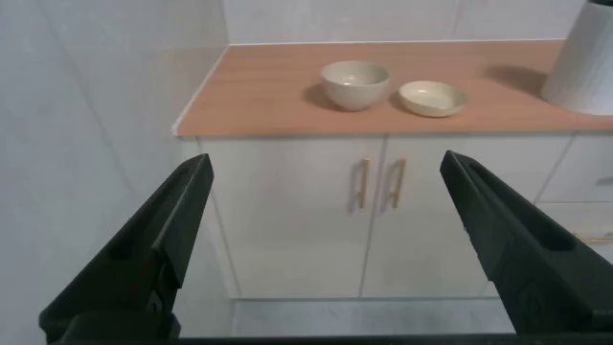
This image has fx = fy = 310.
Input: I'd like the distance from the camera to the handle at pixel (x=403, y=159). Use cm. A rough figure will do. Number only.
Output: 66
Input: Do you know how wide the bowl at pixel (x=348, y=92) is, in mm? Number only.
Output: 121
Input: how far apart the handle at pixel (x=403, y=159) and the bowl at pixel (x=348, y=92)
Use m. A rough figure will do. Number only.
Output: 0.19
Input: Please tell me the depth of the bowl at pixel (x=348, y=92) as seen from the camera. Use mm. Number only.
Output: 595
